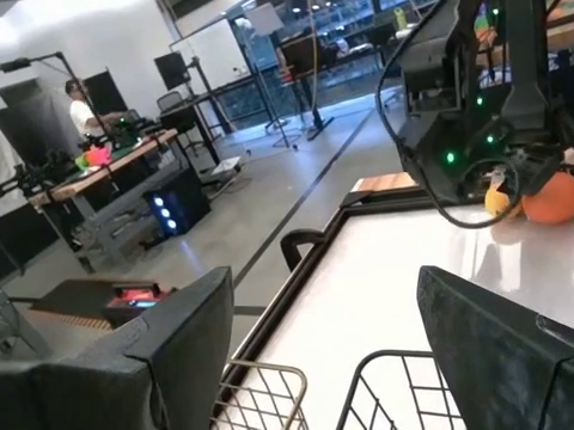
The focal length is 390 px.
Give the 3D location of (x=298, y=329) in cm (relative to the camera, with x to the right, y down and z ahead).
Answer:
(1.7, 17.0, 57.3)

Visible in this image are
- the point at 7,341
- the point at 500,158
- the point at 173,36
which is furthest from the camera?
the point at 173,36

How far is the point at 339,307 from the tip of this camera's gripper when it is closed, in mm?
489

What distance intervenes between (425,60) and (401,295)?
31.0 centimetres

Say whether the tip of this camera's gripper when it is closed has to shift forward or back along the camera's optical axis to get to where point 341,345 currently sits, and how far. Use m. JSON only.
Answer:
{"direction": "forward", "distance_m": 0.400}

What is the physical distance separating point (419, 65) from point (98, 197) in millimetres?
3288

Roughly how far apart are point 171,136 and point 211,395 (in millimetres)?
3674

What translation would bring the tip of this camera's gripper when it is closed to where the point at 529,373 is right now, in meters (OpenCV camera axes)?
(0.029, 0.006, -0.047)

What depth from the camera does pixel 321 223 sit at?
8.416 ft

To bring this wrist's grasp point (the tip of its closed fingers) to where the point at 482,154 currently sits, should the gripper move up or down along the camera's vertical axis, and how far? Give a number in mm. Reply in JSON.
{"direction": "up", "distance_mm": 97}

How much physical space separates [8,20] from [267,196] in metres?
3.342

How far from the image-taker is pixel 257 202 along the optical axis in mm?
3367

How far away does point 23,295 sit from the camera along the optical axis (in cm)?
369.5

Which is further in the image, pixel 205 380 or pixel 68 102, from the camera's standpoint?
pixel 68 102

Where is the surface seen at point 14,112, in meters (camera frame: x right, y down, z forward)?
(-2.319, -0.871, 3.289)

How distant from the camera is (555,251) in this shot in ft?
1.646

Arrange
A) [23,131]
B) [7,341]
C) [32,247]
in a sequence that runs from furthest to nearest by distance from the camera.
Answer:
[32,247], [23,131], [7,341]

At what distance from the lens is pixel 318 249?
0.724 meters

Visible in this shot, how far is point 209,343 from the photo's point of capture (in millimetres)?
83

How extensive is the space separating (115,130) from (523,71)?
3609mm

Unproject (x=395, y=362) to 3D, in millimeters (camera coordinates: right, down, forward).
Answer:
(126, 172, 446)

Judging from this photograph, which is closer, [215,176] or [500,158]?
[500,158]

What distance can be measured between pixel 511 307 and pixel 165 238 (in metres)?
3.621

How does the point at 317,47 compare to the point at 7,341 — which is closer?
the point at 7,341

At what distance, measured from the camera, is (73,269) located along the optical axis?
147.67 inches

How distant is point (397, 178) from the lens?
0.857m

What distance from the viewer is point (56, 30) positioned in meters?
4.234
